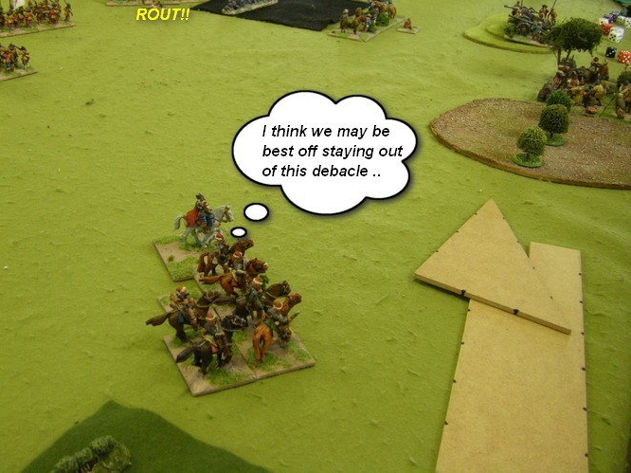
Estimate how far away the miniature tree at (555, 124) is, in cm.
54.4
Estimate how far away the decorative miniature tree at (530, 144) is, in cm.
51.3
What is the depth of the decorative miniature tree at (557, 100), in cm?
57.3
